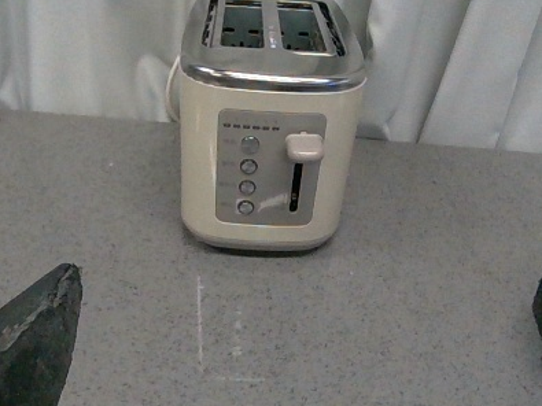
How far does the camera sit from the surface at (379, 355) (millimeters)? Roughly 431 millimeters from the viewpoint.
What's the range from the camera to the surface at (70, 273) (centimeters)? About 9.4 centimeters from the camera.
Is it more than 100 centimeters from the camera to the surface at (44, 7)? No.
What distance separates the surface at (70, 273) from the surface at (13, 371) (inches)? Roughly 0.8 inches.
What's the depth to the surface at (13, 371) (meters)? The depth is 0.075 meters.
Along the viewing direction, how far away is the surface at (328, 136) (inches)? 17.1 inches, roughly.
